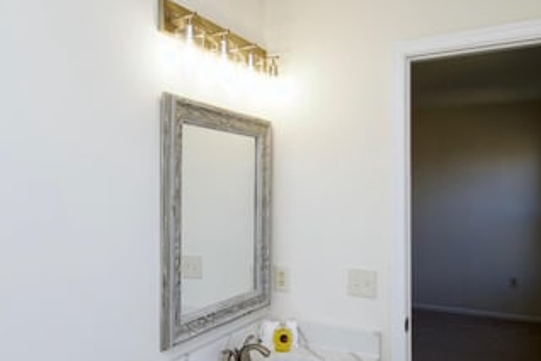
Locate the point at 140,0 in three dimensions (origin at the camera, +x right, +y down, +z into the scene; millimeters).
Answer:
(-450, -620, 1588)

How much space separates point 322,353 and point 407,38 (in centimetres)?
143

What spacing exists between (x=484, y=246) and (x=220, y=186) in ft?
15.8

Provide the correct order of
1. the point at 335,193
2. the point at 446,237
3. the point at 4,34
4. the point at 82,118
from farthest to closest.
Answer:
the point at 446,237
the point at 335,193
the point at 82,118
the point at 4,34

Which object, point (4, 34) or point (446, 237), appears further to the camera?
point (446, 237)

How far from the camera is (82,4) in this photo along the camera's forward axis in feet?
4.50

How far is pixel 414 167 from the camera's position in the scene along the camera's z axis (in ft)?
20.3

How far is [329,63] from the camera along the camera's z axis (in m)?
2.21

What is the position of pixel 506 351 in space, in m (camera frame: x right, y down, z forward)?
(2.24, 1.63, 4.58)

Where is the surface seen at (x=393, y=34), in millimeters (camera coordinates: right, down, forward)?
(541, -645, 2075)

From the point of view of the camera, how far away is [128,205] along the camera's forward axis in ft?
5.05

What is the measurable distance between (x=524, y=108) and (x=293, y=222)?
4522mm

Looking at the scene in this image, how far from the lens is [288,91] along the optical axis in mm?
2286

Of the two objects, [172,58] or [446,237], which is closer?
[172,58]

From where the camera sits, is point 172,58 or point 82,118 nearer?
point 82,118

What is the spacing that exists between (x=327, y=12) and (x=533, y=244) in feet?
15.1

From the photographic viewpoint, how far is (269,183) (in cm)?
225

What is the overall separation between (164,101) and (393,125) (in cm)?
100

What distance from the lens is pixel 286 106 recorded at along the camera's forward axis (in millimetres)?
2287

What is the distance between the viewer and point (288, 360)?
203 cm

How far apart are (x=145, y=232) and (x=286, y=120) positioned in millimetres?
979

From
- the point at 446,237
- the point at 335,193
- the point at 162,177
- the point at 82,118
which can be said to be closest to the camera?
the point at 82,118

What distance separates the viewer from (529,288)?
18.3ft
